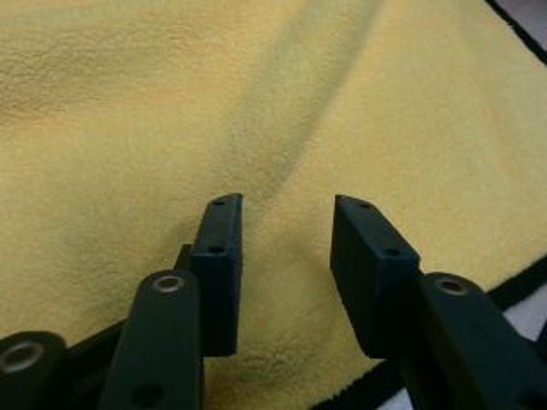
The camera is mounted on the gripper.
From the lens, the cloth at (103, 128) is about 12.7 cm away.
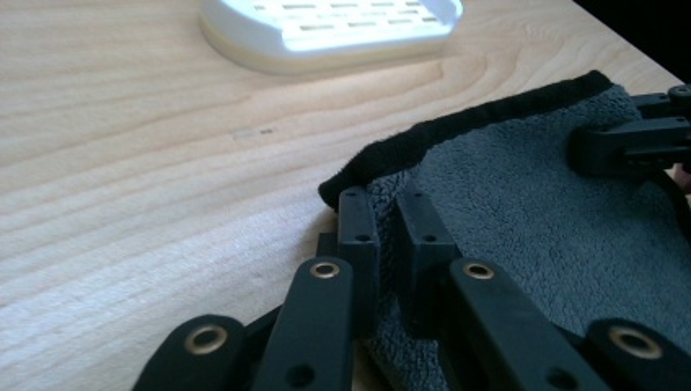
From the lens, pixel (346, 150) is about 15.7 cm away.
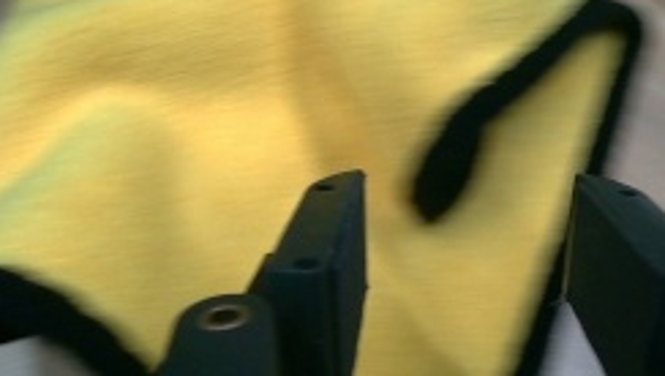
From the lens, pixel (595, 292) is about 8.4 cm away.
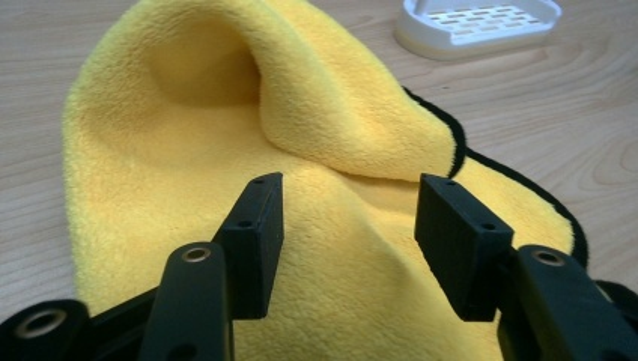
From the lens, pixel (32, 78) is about 20.4 cm away.
